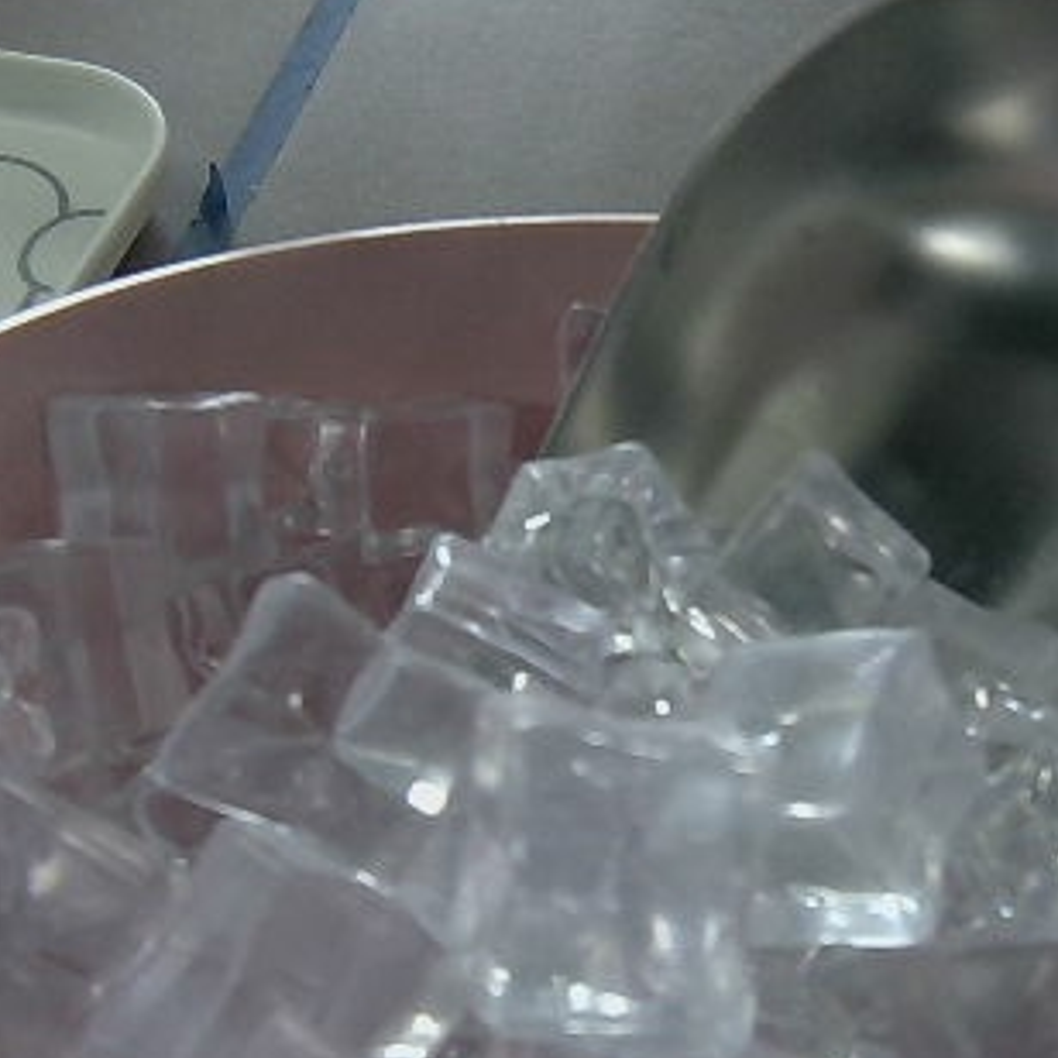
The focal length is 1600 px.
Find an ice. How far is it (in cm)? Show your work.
Position in the image: (599, 925)
Endpoints: (465, 864), (745, 891)
Apparent size = √((745 - 465)² + (891 - 864)²) = 281 px
True size ≈ 2.3 cm
Depth = focal length · true size / apparent size = 1600 · 2.3 / 281 = 13.1 cm
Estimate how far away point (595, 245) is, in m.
0.239
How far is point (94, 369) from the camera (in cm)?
20.2
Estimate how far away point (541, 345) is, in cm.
24.3
